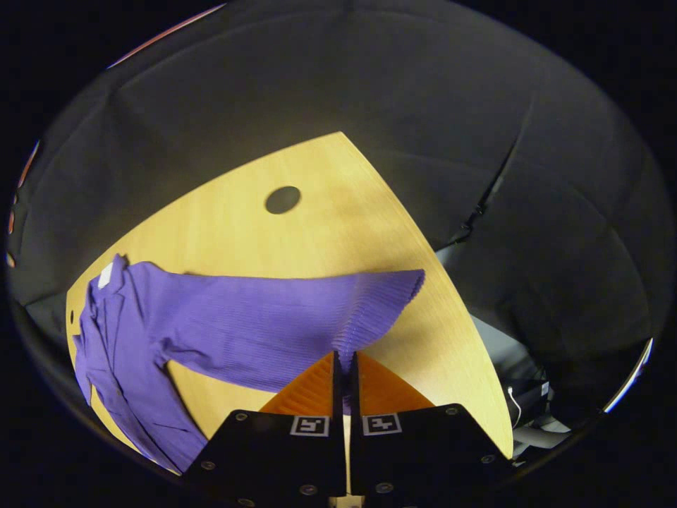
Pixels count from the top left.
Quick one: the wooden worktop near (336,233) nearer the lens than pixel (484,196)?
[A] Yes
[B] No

[A]

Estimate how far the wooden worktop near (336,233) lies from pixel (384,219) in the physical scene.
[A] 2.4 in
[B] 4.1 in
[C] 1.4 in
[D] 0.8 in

[A]

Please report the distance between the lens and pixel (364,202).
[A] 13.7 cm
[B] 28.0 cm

[B]

